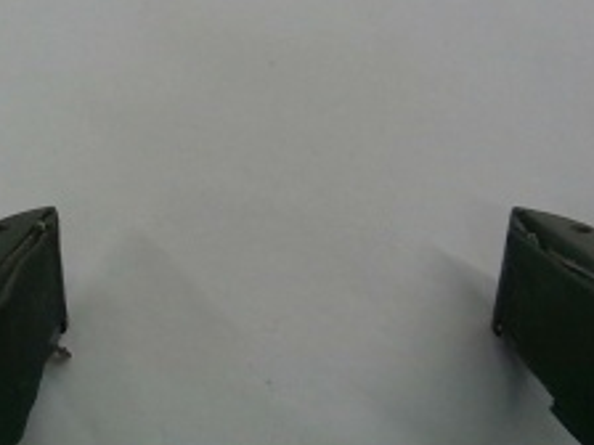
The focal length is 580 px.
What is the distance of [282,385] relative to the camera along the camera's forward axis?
0.335 ft

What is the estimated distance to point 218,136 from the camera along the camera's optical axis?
123mm

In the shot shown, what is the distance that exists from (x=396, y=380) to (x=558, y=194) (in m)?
0.054

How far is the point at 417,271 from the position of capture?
0.114 m

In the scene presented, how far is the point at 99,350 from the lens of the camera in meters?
0.101

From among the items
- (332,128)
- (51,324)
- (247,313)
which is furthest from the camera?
(332,128)

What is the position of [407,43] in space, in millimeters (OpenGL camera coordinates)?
(26, 43, -141)

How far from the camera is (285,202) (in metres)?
0.118

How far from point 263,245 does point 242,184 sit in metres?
0.014

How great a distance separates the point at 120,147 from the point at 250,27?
0.147 ft

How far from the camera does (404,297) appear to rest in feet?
0.367

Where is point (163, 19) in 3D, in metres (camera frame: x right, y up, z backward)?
(-0.033, 0.050, -0.137)

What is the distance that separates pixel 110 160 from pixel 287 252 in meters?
0.042

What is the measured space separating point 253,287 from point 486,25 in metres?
0.090

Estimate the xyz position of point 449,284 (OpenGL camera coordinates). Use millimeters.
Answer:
(29, -12, -114)

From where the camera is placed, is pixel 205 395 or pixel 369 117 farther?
pixel 369 117

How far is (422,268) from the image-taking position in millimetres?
115

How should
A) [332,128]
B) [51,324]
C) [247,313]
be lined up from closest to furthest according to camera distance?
1. [51,324]
2. [247,313]
3. [332,128]

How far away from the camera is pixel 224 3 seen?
14.1 centimetres

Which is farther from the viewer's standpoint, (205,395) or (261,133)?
(261,133)

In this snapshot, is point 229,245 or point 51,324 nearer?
point 51,324

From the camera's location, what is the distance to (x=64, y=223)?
0.111 meters
